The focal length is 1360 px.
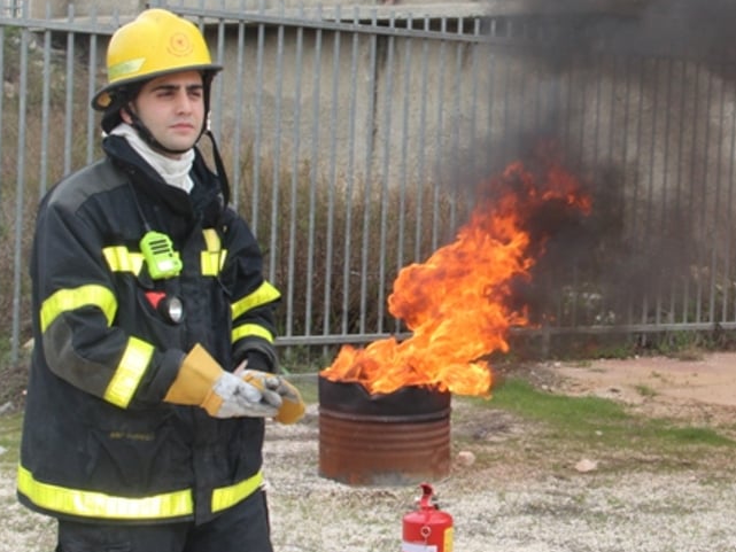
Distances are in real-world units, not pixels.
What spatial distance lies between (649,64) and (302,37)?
2.88m

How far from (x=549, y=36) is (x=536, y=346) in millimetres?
2309

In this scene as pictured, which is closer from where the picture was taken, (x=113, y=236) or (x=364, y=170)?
(x=113, y=236)

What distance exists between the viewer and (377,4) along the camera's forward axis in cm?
1419

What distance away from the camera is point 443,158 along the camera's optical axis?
983 centimetres

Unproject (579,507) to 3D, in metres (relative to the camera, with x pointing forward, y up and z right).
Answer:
(5.92, -1.02, 0.93)

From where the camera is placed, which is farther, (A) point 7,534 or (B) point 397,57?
(B) point 397,57

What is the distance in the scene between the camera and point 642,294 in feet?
35.0

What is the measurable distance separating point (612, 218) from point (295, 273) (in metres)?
2.49

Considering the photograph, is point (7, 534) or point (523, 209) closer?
point (7, 534)

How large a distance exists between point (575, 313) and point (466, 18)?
11.3ft

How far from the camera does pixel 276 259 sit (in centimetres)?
913

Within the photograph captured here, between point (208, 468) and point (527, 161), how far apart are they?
7207 millimetres

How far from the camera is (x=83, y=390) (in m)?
2.83

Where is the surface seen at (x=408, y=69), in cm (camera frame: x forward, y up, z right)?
(968, 147, 29)

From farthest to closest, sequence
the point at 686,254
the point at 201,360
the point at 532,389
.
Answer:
the point at 686,254, the point at 532,389, the point at 201,360

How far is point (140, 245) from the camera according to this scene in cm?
291

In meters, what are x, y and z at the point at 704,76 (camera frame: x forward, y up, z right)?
(10.93, 1.63, 2.74)

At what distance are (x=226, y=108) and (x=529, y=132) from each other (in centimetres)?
244

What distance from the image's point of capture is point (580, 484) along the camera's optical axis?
6362 mm

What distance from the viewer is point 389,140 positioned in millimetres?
9635

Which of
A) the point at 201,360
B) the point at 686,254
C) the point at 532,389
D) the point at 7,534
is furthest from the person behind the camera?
the point at 686,254

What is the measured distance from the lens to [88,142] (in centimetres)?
859
